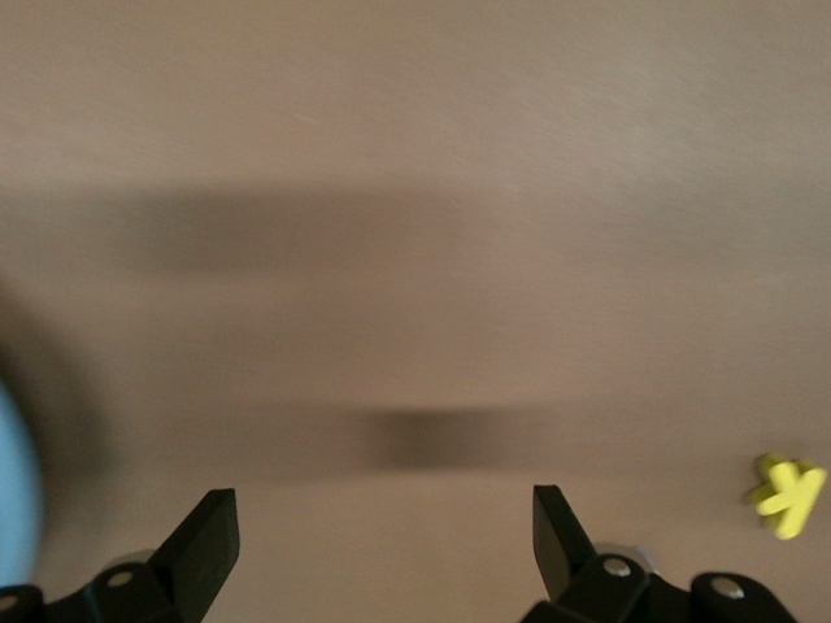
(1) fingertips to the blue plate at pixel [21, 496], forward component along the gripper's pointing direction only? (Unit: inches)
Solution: 1.0
